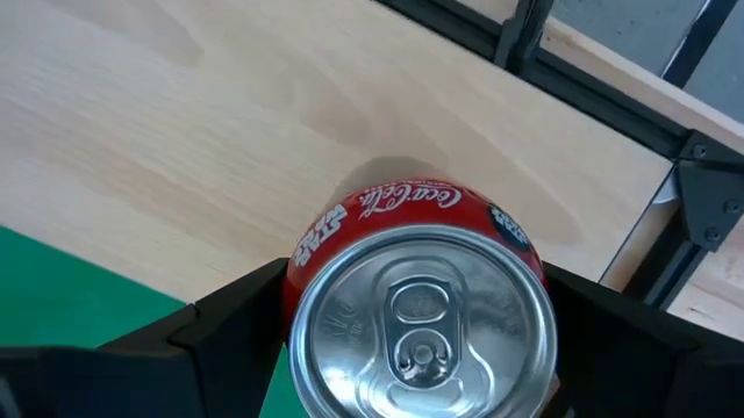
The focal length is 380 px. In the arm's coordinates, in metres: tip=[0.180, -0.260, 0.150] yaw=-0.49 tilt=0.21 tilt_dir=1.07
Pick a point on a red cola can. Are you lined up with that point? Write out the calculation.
Red cola can: pixel (419, 314)
Going straight down, the gripper lands at: (412, 275)
Offset right in the image ~ -0.001 m
Offset up in the image ~ 0.000 m
Image right, in the arm's axes = (cos(yaw), sin(yaw)) = (cos(-0.49), sin(-0.49)) = (0.882, -0.471)
Image up, in the arm's axes = (-sin(yaw), cos(yaw)) = (0.471, 0.882)
Move = offset right * image right + offset up * image up = -0.001 * (0.882, -0.471) + 0.000 * (0.471, 0.882) = (-0.001, 0.000) m
Target = tip + move = (0.180, -0.260) + (-0.001, 0.000) = (0.179, -0.260) m
Length of the move = sqrt((-0.001)**2 + 0.000**2) = 0.001 m
Lined up (within 0.02 m)? 0.001 < 0.02, so yes
